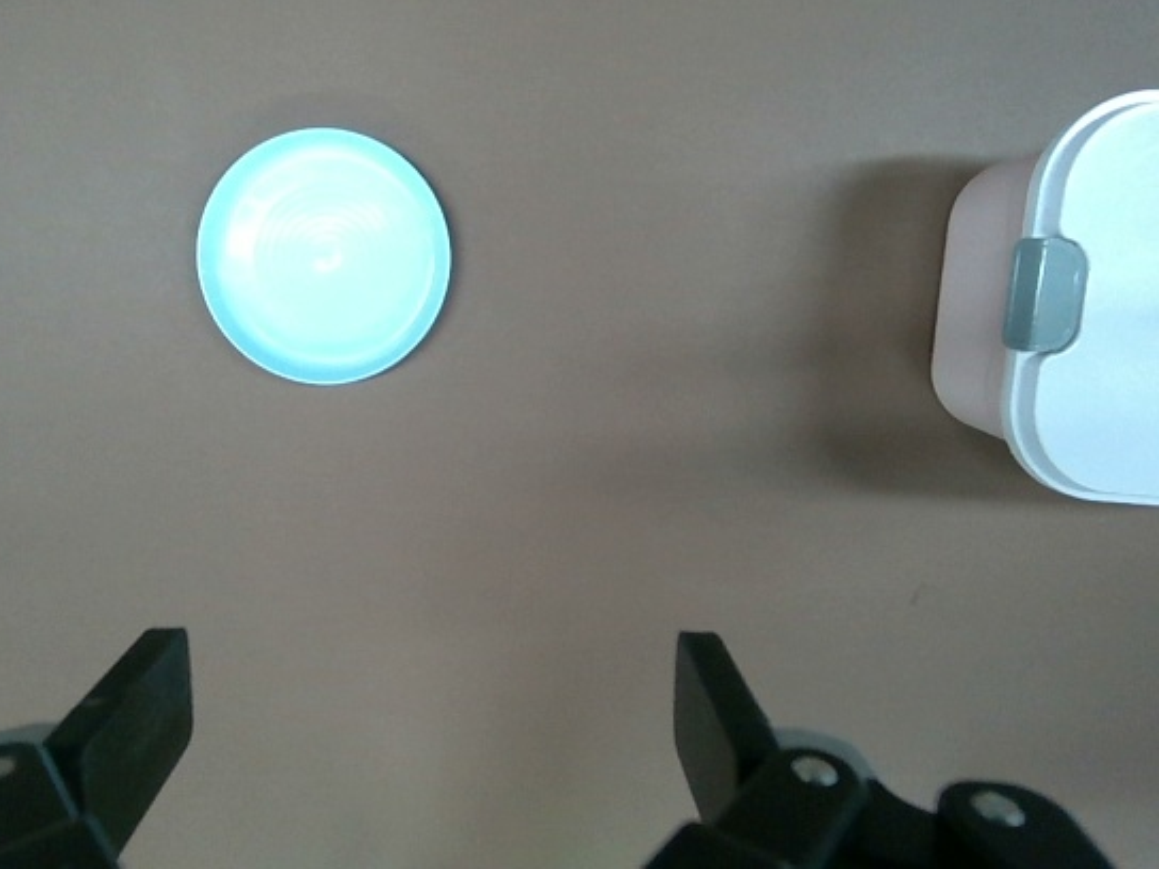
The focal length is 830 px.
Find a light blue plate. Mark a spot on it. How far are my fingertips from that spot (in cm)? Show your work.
Where the fingertips would meet: at (432, 679), depth ≈ 16.4 cm
Light blue plate: at (322, 235), depth ≈ 60.9 cm
Ahead = object depth − fingertip depth = 60.9 − 16.4 = 44.5 cm
Right of the fingertips ≈ -10.9 cm
Down from the fingertips ≈ -15.9 cm
Distance = √(ahead² + right² + down²) = √(44.5² + (-10.9)² + (-15.9)²) = 48.5 cm
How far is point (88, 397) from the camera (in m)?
0.627
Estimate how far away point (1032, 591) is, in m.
0.650
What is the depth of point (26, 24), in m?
0.595
